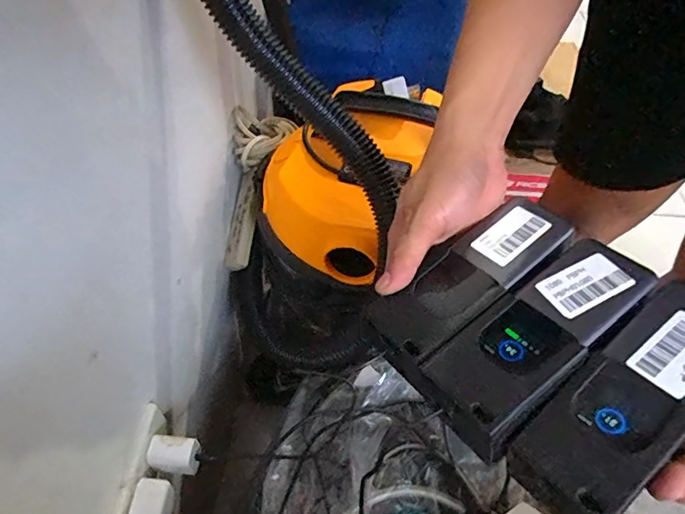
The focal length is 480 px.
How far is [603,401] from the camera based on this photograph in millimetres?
276

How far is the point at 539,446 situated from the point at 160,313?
1.190ft

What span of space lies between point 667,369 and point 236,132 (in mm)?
595

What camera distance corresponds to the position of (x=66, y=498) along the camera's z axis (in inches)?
13.31

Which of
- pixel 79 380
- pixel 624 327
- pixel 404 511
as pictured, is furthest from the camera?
pixel 404 511

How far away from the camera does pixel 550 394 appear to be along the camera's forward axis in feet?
0.911

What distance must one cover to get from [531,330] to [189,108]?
16.78 inches

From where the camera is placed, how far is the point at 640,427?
0.860 ft

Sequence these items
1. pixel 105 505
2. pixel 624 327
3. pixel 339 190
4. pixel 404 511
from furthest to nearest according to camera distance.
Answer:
pixel 339 190 → pixel 404 511 → pixel 105 505 → pixel 624 327

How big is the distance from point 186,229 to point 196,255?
0.049m

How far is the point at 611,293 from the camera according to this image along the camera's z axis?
30.8cm

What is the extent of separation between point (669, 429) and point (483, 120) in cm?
21.6

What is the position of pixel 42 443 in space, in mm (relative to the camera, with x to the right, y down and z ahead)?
(-193, 120, 297)

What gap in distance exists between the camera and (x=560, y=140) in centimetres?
58.1

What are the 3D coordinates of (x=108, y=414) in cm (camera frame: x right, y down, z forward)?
(-19.8, 13.3, 39.3)

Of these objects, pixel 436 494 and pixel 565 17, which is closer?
pixel 565 17

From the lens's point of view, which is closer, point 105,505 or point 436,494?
point 105,505

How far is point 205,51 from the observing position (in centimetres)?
57.1

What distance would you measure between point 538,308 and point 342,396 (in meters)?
0.258

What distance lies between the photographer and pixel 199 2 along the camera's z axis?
52.7 centimetres

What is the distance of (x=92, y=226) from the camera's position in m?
0.353

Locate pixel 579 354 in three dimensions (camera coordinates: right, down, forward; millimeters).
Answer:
(137, 57, 284)

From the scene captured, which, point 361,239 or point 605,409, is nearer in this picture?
point 605,409
